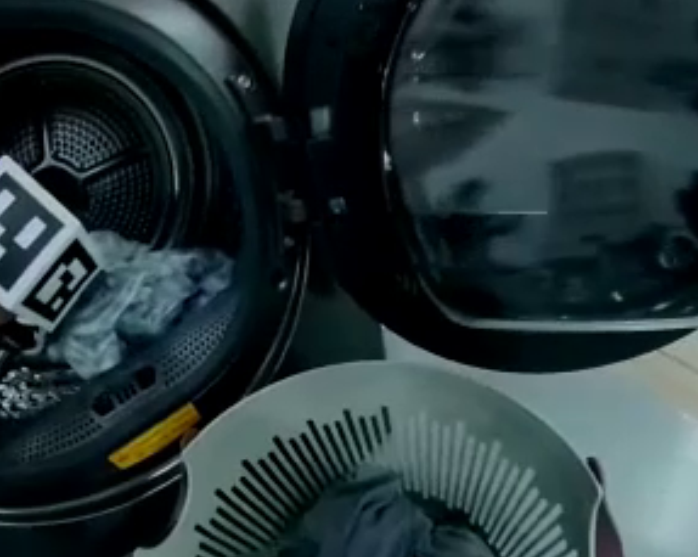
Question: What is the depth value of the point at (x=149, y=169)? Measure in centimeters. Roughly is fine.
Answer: 66 cm

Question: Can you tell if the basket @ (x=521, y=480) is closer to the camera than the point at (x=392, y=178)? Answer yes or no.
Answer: no

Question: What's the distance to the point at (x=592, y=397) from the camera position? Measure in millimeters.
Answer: 575 mm

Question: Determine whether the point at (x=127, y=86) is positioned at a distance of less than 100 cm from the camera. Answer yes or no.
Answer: yes

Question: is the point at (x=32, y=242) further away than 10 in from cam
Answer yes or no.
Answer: no

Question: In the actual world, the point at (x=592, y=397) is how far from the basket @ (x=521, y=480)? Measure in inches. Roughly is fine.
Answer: 17 in

